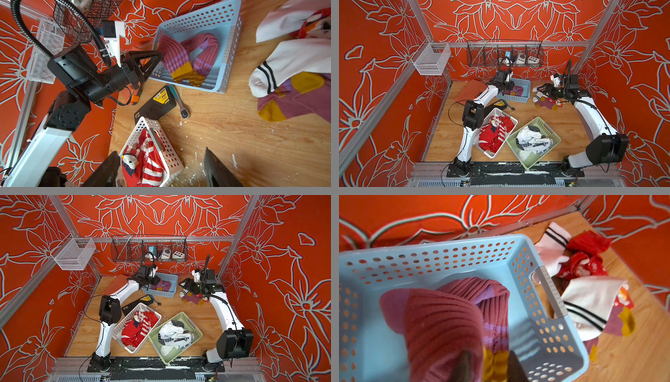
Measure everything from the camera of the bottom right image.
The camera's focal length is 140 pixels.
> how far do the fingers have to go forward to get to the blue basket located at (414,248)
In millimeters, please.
125 millimeters.
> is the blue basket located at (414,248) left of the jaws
Yes.
